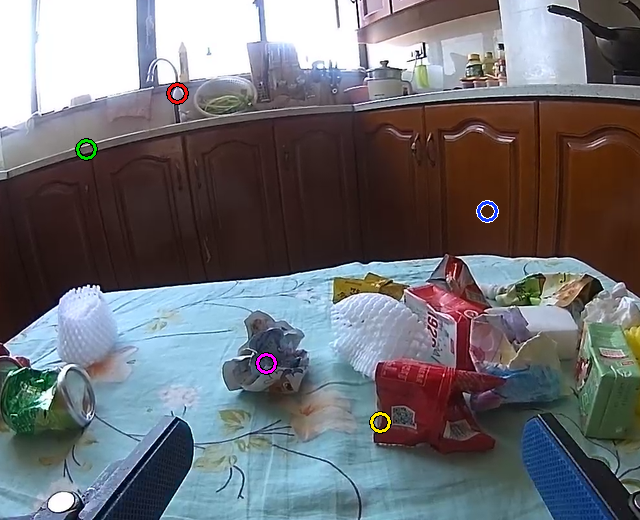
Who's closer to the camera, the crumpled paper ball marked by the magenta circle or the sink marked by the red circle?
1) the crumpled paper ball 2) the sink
1) the crumpled paper ball
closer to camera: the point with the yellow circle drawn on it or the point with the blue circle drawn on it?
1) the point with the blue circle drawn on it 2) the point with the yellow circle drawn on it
2) the point with the yellow circle drawn on it
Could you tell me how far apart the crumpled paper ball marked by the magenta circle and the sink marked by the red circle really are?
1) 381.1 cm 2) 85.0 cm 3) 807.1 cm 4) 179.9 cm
4) 179.9 cm
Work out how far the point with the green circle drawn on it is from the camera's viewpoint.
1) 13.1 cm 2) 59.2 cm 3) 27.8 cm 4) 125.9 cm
4) 125.9 cm
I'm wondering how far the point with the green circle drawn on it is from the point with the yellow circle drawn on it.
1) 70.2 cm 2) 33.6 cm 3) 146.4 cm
3) 146.4 cm
